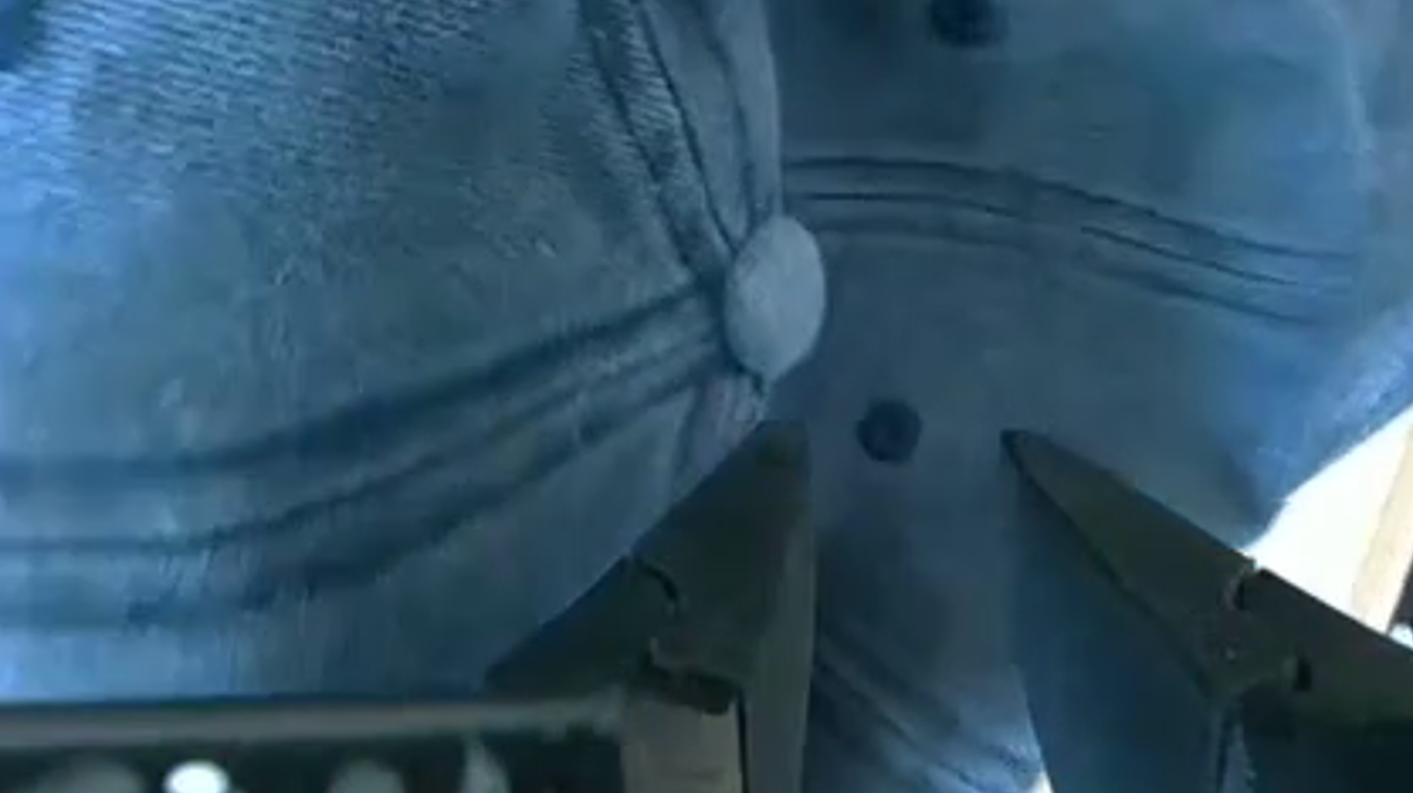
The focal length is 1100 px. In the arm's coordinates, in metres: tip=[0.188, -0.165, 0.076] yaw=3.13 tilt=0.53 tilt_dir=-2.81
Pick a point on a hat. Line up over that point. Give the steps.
Hat: at (249, 1)
Going straight down, the gripper lands at: (846, 432)
Gap right in the image ≈ -0.057 m
Gap up in the image ≈ 0.044 m
Image right, in the arm's axes = (cos(yaw), sin(yaw)) = (cos(3.13), sin(3.13)) = (-1.000, 0.012)
Image up, in the arm's axes = (-sin(yaw), cos(yaw)) = (-0.012, -1.000)
Move = gap right × image right + gap up × image up = -0.057 × (-1.000, 0.012) + 0.044 × (-0.012, -1.000) = (0.056, -0.045) m
Goal = tip + move = (0.188, -0.165) + (0.056, -0.045) = (0.244, -0.210) m
Length of the move = √(0.056² + (-0.045)²) = 0.072 m
Lined up already (within 0.02 m)? 0.072 ≥ 0.02, so no
